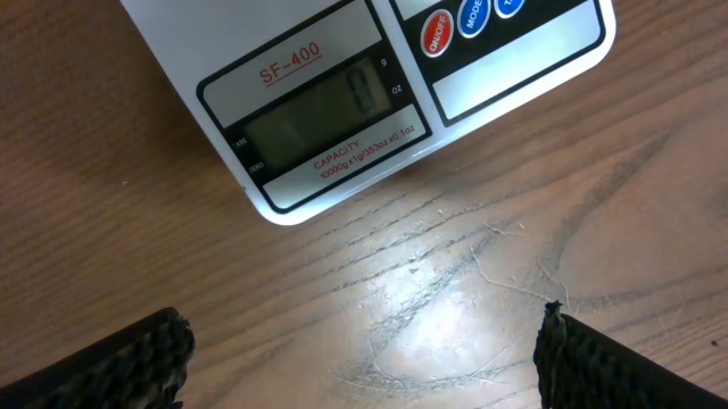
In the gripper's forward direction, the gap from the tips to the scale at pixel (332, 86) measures 66 mm.
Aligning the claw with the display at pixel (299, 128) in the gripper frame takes 24 mm left and 38 mm up.
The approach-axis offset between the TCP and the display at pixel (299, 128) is 63 mm.
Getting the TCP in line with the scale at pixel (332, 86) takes 11 mm left and 52 mm up.
